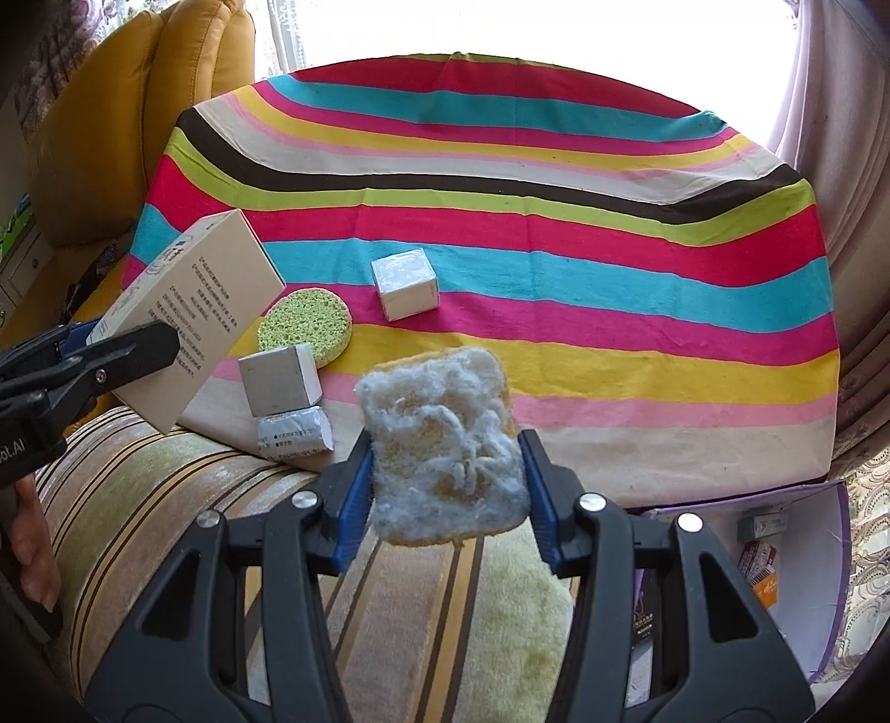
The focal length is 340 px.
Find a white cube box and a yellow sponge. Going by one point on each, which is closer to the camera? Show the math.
White cube box: at (406, 283), depth ≈ 24.3 cm
Yellow sponge: at (446, 445), depth ≈ 9.5 cm
Depths: 9.5 < 24.3
Answer: yellow sponge
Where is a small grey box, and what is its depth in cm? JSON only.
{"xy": [282, 384], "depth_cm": 19.3}
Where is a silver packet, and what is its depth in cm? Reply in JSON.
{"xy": [293, 434], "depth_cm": 18.5}
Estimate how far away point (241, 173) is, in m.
0.376
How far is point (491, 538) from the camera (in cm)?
14.8
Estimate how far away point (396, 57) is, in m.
0.435
